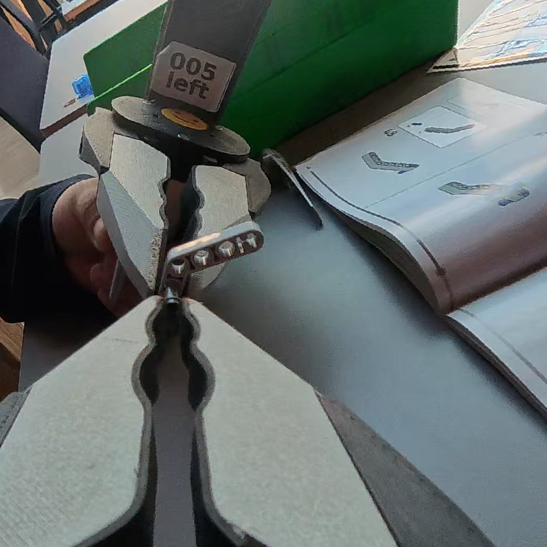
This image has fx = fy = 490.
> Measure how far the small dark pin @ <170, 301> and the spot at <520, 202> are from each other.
170 millimeters.
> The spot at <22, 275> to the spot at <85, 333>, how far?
68 millimeters.
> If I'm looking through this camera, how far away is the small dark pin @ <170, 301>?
132 millimeters.
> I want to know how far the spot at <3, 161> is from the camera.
4150 millimeters.
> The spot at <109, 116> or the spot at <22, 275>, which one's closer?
The spot at <109, 116>.
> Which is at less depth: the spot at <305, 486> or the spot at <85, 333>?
The spot at <305, 486>.
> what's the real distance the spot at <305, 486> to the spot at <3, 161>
4853 millimeters.
